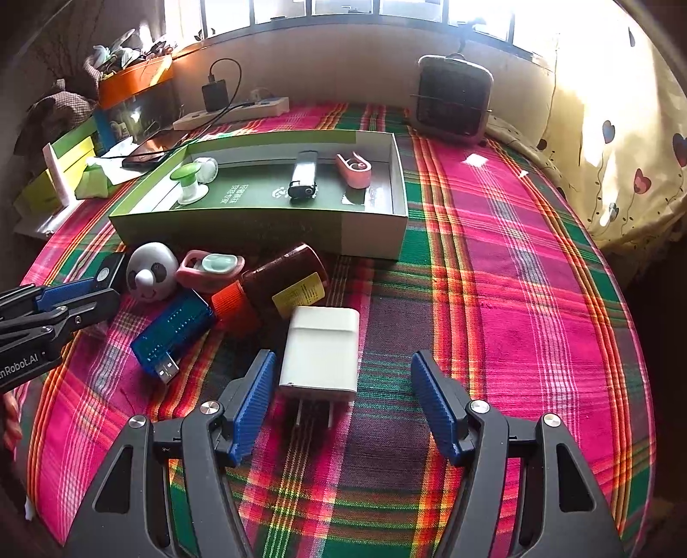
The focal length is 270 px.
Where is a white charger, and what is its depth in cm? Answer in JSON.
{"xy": [322, 348], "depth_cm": 11.1}
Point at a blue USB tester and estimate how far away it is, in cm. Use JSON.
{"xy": [172, 331], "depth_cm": 12.2}
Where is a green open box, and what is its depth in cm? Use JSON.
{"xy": [258, 228], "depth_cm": 15.8}
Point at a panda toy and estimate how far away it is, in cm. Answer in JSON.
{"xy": [150, 271], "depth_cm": 13.9}
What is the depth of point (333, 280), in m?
0.160
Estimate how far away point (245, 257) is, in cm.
17.1
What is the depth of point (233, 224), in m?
0.157
